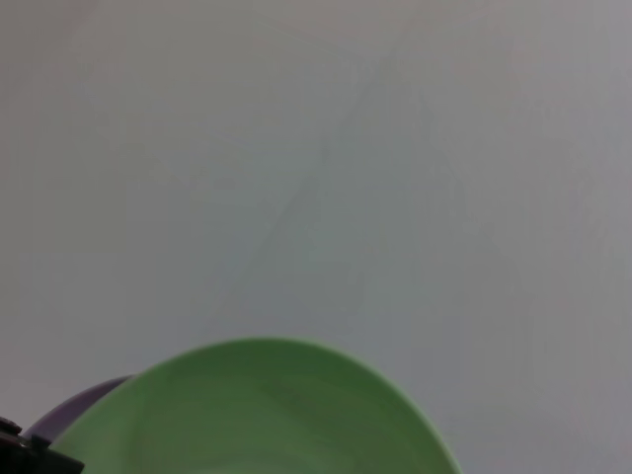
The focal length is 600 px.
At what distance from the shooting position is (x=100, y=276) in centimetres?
67.8

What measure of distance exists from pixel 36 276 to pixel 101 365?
5.72 inches

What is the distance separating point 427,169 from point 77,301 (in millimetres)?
414

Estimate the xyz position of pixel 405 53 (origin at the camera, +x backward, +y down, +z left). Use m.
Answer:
(-0.730, -0.224, -0.100)

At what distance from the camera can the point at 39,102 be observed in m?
0.81

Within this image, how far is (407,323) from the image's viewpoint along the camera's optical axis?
589mm

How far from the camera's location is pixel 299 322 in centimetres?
61.3

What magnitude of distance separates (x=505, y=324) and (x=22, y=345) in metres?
0.51

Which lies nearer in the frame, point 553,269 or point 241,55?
point 553,269

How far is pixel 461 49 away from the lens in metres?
0.71

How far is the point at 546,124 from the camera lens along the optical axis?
0.65 metres

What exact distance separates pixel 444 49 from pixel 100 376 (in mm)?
536

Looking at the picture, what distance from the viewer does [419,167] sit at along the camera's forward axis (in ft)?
2.17

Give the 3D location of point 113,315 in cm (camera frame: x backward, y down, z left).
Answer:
(-65.4, 8.4, 22.8)

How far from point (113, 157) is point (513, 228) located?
1.580ft

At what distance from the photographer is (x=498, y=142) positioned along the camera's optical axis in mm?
654

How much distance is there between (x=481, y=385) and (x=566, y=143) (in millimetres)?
273

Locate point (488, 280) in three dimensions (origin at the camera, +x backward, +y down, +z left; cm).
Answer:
(-59.0, 4.2, -16.3)

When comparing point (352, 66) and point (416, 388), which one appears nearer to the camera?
point (416, 388)

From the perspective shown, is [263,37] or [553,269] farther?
[263,37]

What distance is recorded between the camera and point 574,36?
0.69 meters
